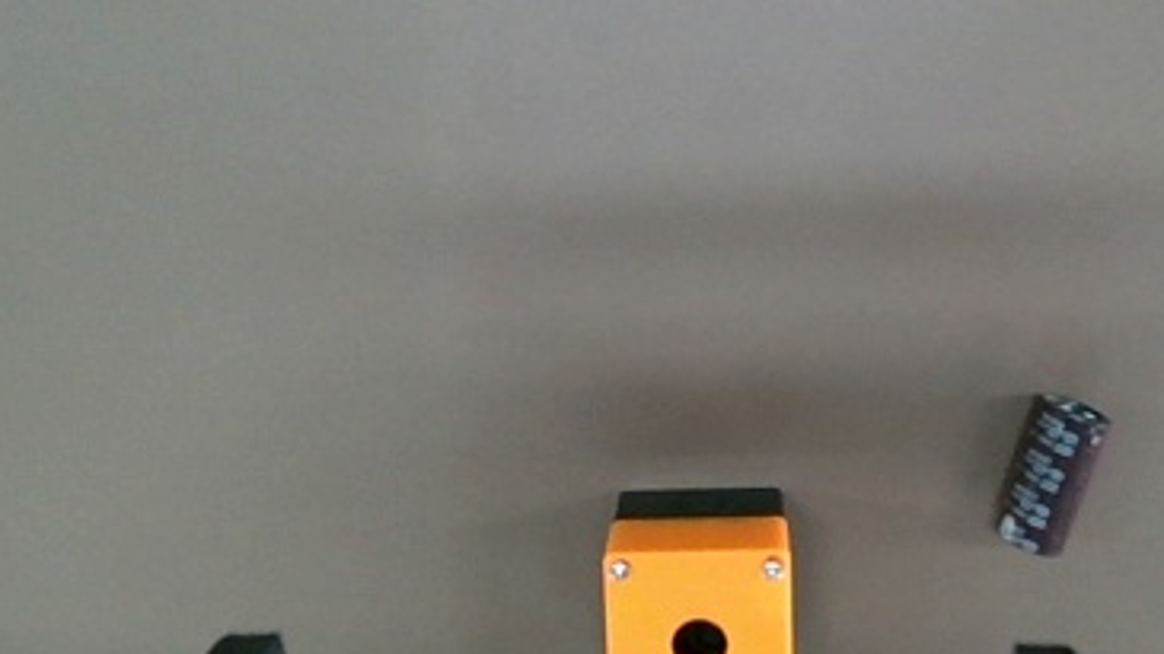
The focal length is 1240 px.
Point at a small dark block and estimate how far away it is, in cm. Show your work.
Position in the image: (1057, 470)
Edges: (1024, 547), (1073, 399)
Size in the image = sqrt((1073 - 1024)^2 + (547 - 399)^2) = 156 px
True size ≈ 6.5 cm
Distance from the camera = focal length * true size / size in the image = 1240 * 6.5 / 156 = 51.7 cm
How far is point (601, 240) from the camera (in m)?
0.509
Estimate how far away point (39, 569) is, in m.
0.534
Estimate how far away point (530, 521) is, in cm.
53.3
